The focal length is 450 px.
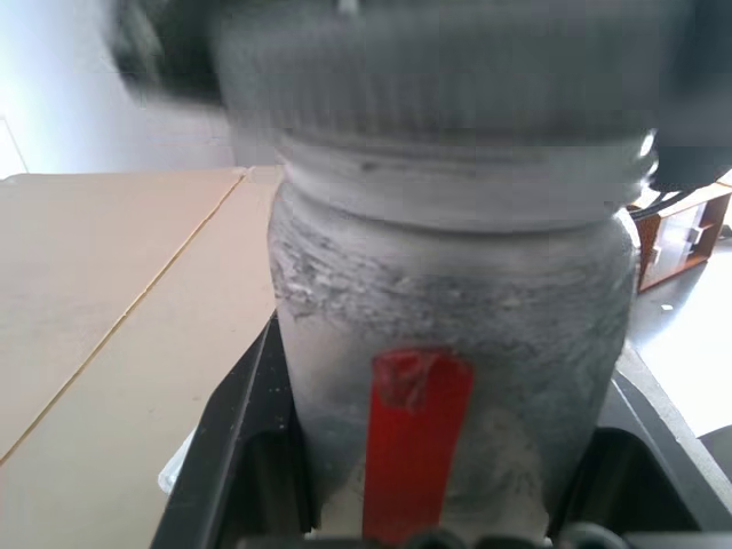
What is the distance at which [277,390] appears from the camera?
2.54 inches

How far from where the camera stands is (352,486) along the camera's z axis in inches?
2.37

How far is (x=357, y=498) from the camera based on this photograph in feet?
0.199

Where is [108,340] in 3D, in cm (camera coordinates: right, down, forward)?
(-18.6, 4.6, 32.2)

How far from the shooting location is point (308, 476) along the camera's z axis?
65 mm

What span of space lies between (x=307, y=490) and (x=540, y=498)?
1.29 inches

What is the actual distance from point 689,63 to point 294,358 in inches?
2.31

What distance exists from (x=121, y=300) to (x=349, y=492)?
0.360m

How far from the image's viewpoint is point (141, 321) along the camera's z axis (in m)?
0.339

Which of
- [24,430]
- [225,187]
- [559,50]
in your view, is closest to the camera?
[559,50]

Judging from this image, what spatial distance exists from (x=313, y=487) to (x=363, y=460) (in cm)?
1.2

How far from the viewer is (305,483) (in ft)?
0.213

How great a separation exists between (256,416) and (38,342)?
1.130 feet

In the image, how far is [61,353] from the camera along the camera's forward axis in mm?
311

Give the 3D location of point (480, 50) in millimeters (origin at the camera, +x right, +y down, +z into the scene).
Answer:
(13, -25, 49)

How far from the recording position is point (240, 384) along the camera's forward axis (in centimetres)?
6.6

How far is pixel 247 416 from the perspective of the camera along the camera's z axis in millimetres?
61

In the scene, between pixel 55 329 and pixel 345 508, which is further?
pixel 55 329

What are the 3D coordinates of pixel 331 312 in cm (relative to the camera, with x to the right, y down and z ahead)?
(-0.4, 0.4, 5.5)

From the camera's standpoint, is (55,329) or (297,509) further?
(55,329)

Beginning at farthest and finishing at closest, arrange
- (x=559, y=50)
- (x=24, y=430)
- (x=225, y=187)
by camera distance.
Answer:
(x=225, y=187), (x=24, y=430), (x=559, y=50)
